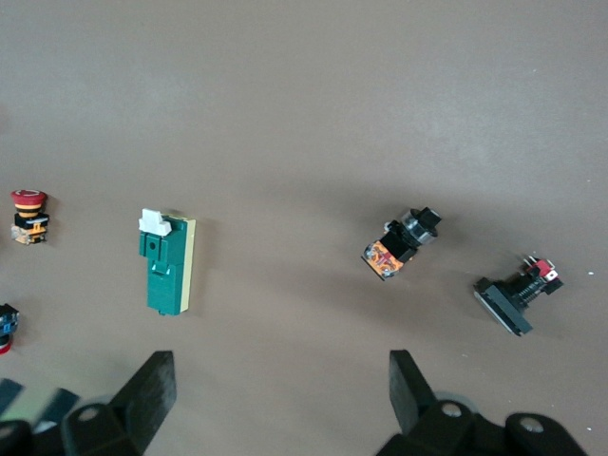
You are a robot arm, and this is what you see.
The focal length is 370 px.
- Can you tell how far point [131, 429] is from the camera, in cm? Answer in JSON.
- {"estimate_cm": 11.3}
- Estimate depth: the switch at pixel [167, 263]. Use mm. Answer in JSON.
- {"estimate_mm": 431}
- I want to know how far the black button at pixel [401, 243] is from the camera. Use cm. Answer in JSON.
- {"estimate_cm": 33.9}
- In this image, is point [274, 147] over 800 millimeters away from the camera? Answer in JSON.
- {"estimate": false}
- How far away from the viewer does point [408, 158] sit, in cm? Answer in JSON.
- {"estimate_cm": 35.1}
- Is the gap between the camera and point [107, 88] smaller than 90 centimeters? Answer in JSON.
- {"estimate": true}
